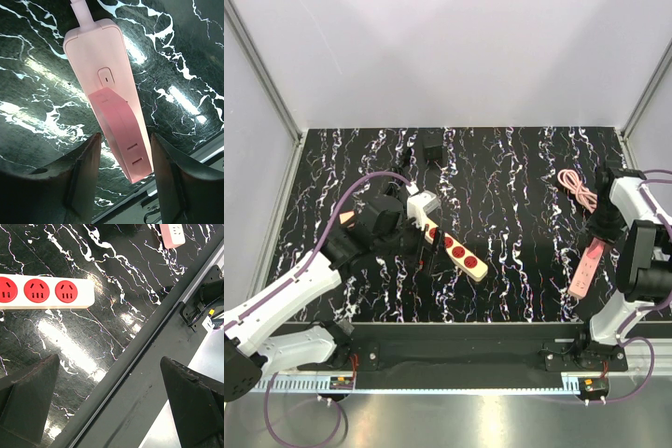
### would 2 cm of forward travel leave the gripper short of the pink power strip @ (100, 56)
yes

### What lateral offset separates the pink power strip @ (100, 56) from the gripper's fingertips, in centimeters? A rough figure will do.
2 to the left

